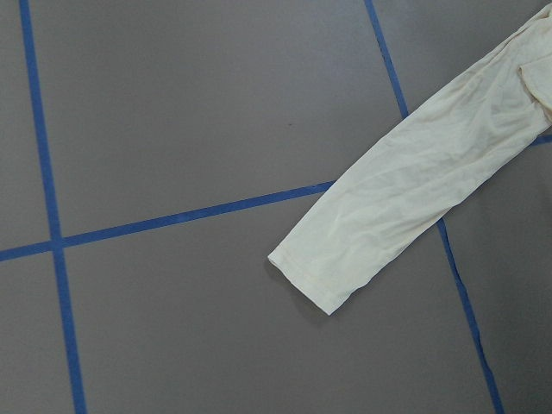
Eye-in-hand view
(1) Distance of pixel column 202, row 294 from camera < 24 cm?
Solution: no
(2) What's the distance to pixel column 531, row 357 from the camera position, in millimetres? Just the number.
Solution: 446
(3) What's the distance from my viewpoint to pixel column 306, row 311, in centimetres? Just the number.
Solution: 42
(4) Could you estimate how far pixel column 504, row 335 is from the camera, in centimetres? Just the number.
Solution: 45
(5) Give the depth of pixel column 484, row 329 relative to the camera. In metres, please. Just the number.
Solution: 0.44
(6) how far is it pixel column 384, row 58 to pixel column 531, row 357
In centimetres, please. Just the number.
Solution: 39
